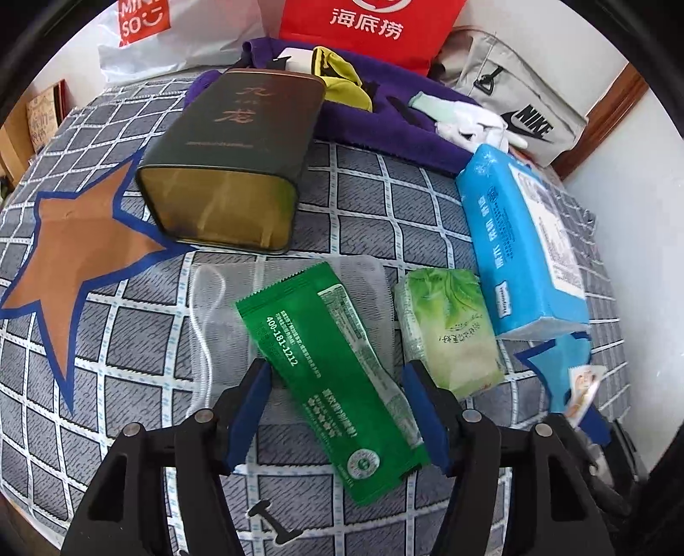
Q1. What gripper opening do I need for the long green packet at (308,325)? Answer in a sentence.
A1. A grasp on the long green packet at (308,325) requires a jaw opening of about 1.8 inches.

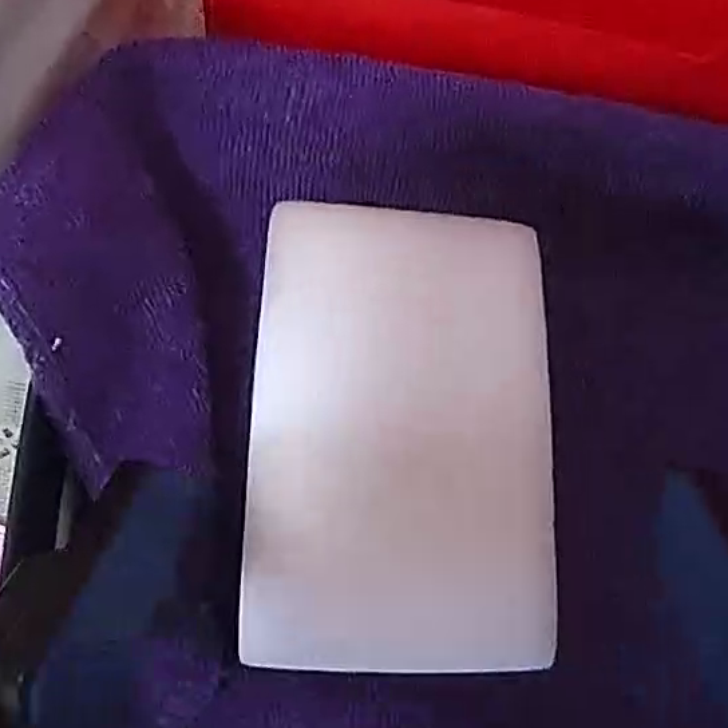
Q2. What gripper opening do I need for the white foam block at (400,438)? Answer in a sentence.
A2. A grasp on the white foam block at (400,438) requires a jaw opening of about 2.0 inches.

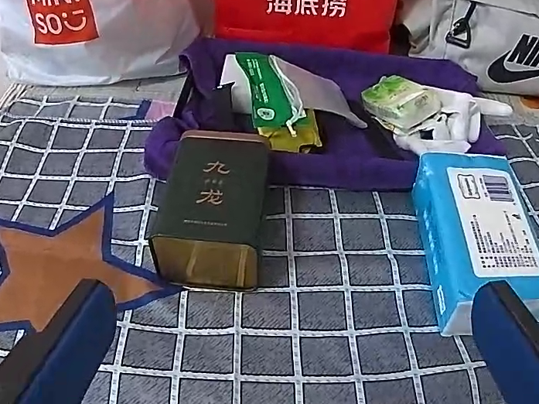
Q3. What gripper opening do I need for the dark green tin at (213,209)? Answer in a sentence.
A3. A grasp on the dark green tin at (213,209) requires a jaw opening of about 3.1 inches.

